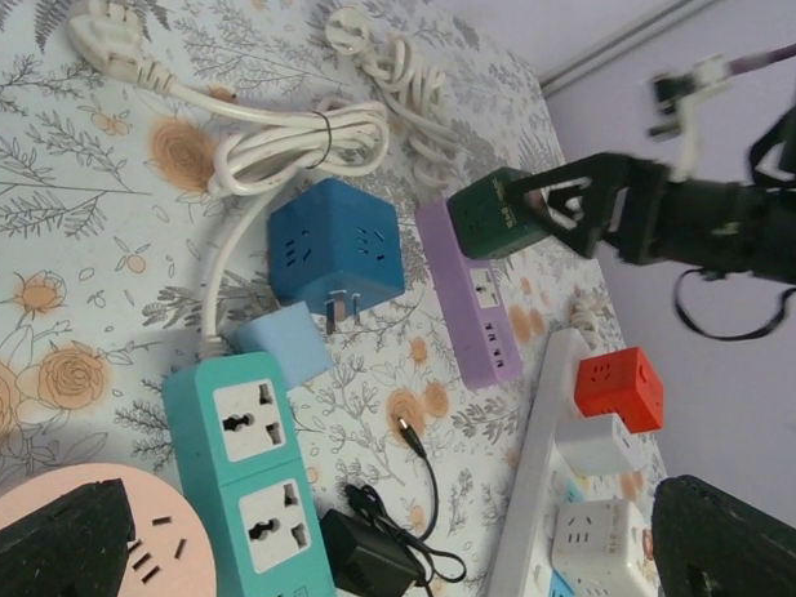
Right or left? Which way must the teal strip @ 259,471 be moved for it to appear horizontally centred in the photo?
A: left
B: right
-> B
In the picture, is the purple strip @ 472,310 further left or further right than the pink strip @ 189,587?
A: left
B: right
-> B
Would carrying the teal strip @ 259,471 to the purple strip @ 472,310 move it farther from the camera or closer to the camera?
A: closer
B: farther
-> B
The pink strip @ 189,587 stays put; to reach it, must the purple strip @ 472,310 move farther from the camera or closer to it?
A: farther
B: closer
-> B
If someone slid the teal strip @ 259,471 over to the pink strip @ 189,587, would it travel up or down in the frame?
A: down
B: up
-> A
which way does the pink strip @ 189,587 move in the image to get to the purple strip @ 472,310, up or down?
A: down
B: up
-> B
